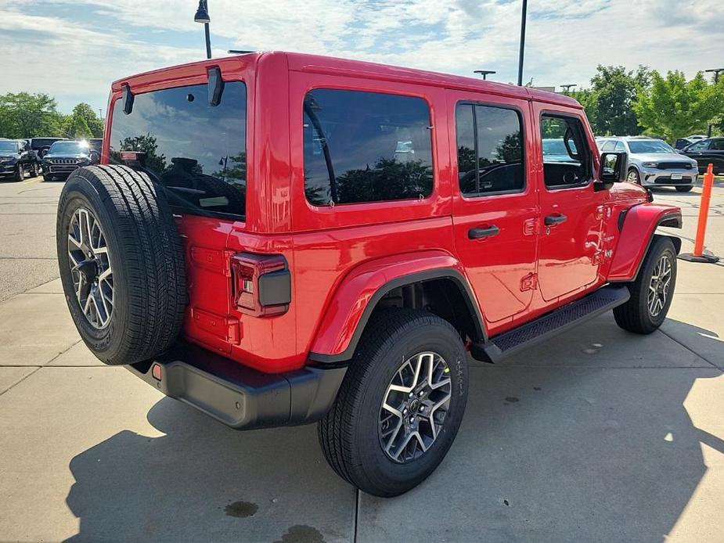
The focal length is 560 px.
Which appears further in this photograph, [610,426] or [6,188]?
[6,188]

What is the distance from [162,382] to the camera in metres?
2.55

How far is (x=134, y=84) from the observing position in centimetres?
297

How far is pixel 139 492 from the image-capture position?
9.02 ft

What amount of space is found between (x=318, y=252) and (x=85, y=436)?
2022 millimetres

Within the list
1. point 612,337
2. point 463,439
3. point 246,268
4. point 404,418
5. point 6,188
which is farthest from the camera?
point 6,188

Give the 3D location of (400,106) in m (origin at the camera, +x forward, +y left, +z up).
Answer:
(2.62, -0.18, 0.77)

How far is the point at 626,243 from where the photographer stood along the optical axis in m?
4.42

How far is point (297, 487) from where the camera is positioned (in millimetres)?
2807

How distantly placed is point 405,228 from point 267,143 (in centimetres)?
78

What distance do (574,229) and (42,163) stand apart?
24563mm

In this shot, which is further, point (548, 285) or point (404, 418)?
point (548, 285)

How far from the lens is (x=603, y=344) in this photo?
15.5 feet

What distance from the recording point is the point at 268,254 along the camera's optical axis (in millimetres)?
2168

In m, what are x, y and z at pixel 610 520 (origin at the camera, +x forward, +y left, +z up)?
(2.55, -1.12, -1.13)

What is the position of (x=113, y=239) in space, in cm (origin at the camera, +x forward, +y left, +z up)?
(228, 101, 13)

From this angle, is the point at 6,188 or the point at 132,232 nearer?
the point at 132,232

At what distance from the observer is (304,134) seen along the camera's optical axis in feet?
7.37

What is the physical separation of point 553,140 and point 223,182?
7.96ft

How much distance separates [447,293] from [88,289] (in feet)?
5.91

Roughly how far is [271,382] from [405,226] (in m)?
0.93

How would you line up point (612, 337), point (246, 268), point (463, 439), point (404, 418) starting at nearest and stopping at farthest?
point (246, 268), point (404, 418), point (463, 439), point (612, 337)

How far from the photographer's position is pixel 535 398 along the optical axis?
3758mm
